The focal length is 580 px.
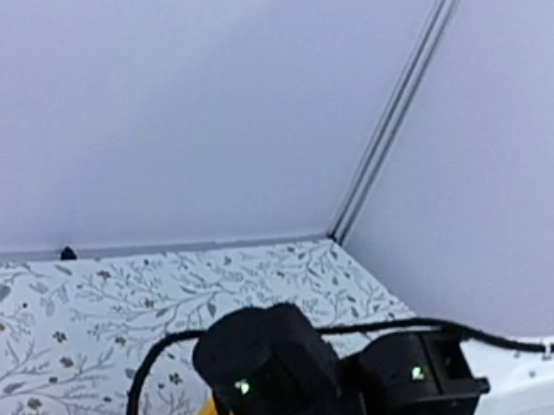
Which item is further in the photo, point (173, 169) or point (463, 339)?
point (173, 169)

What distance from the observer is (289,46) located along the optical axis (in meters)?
0.828

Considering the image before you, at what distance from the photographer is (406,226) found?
1069 millimetres

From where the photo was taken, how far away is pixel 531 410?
13.60 inches

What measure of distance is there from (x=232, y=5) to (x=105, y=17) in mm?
178

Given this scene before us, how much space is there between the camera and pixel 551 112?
85.2 cm

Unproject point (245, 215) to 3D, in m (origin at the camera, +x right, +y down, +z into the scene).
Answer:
(-0.053, 0.013, 0.985)

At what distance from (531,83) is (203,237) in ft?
1.983

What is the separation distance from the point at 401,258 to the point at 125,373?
0.614 metres

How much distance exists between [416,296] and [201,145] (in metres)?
0.500

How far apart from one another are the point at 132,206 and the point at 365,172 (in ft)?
1.601

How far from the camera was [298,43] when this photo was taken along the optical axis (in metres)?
0.836

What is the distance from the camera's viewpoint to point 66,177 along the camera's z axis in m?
0.725

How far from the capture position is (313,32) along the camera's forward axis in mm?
840

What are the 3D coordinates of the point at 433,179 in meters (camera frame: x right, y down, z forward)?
(0.284, -0.049, 1.022)

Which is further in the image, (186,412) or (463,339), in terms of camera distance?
(186,412)

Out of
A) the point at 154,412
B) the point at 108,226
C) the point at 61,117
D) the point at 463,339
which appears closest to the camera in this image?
the point at 463,339

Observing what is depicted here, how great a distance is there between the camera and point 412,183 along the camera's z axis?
3.463 ft

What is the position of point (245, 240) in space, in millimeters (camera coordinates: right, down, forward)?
(-55, 58, 1021)

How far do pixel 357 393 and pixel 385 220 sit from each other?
2.528 feet

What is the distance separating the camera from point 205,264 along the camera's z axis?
880 mm

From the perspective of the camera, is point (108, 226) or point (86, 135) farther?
point (108, 226)

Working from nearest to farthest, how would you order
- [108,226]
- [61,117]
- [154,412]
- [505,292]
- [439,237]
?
[154,412]
[61,117]
[108,226]
[505,292]
[439,237]
